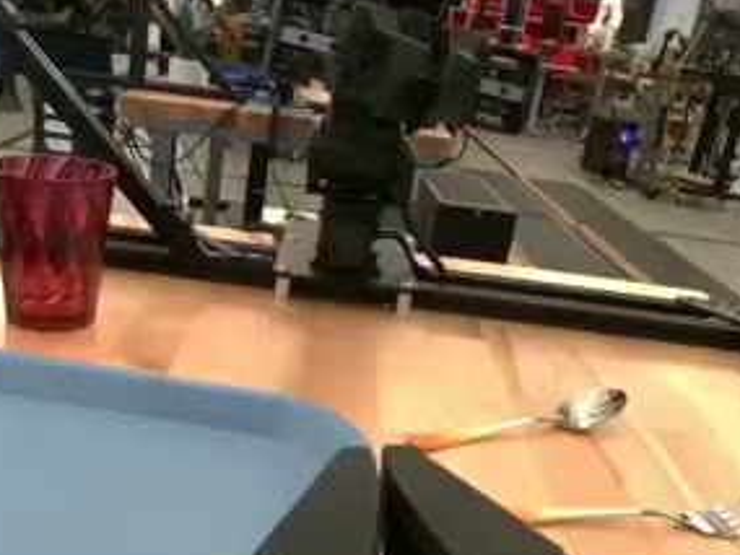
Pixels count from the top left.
(1) To spot the cup near the beginning of an edge-to-edge sweep of the photo, should the sweep begin at the right or left edge?
Solution: left
(2) Someone facing the camera is told to glance toward the cup. With 12 o'clock straight ahead, should they glance nearer 9 o'clock or 3 o'clock?
Solution: 3 o'clock
